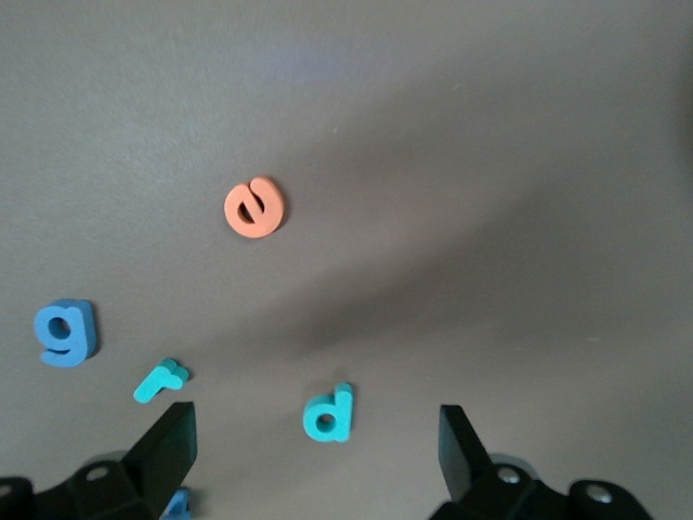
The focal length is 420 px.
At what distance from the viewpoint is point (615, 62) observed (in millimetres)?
180

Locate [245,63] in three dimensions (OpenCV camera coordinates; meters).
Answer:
(-0.044, -0.084, 0.176)

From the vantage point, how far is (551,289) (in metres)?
0.209

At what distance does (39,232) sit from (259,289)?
0.105 metres

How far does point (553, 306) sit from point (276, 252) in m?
0.142

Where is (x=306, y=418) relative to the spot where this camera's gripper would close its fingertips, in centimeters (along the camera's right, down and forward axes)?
(-1.1, 2.2, 5.4)

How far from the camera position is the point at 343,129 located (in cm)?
18.4

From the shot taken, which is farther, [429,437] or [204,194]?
[429,437]

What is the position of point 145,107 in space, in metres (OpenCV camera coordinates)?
(-0.088, -0.066, 0.180)

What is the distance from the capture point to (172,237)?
0.196 meters

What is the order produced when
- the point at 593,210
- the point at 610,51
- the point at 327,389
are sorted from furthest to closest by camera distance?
1. the point at 327,389
2. the point at 593,210
3. the point at 610,51

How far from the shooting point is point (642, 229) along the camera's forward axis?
0.661 ft

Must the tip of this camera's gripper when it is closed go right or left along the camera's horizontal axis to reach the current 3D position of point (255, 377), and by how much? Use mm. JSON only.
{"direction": "left", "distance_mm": 38}

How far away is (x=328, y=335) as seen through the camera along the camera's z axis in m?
0.213

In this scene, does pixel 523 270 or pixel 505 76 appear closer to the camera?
pixel 505 76

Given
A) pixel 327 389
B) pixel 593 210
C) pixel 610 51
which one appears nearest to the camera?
pixel 610 51

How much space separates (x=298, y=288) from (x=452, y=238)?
0.078m

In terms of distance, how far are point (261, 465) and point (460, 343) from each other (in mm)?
130

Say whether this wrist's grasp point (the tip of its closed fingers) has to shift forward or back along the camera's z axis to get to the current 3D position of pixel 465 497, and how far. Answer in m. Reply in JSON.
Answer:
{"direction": "back", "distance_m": 0.069}

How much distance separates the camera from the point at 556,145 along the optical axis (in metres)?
0.189

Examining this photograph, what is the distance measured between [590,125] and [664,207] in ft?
0.186

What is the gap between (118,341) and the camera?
0.210m

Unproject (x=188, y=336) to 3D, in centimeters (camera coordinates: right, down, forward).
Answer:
(-8.1, 3.8, 21.0)

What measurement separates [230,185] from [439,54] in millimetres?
107

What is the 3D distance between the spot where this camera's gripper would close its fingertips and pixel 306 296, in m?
0.061

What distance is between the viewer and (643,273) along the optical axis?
0.684 ft

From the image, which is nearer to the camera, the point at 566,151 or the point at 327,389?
the point at 566,151
